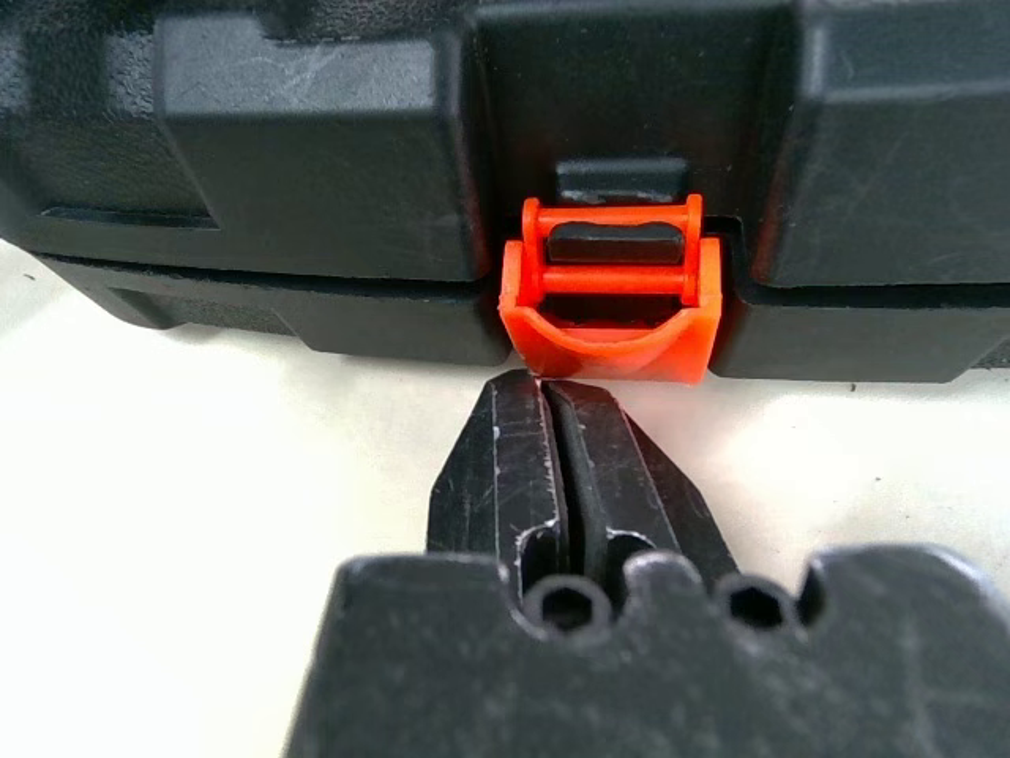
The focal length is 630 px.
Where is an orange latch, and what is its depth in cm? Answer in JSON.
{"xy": [671, 351], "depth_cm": 7.8}
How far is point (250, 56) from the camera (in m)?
0.063
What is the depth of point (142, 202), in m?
0.082
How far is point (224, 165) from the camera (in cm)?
7.0
